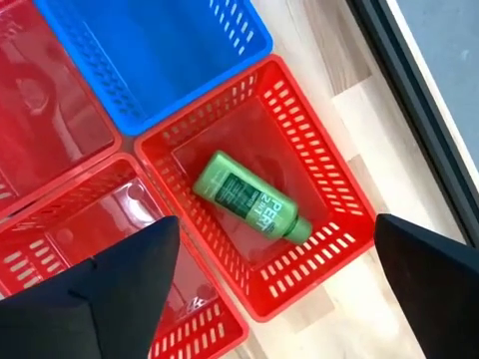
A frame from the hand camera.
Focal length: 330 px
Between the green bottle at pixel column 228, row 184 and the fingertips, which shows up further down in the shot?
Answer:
In the shot, the fingertips appear further down.
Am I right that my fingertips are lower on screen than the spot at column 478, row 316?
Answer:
No.
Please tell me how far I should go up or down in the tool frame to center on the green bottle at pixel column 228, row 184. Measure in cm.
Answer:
Move 3.4 centimetres down.
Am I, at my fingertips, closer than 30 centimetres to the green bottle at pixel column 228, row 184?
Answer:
yes
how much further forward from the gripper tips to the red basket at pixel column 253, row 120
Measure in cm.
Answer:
Something like 17.3 centimetres.
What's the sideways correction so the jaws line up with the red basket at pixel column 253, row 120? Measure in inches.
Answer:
I'd say 0.4 inches left.
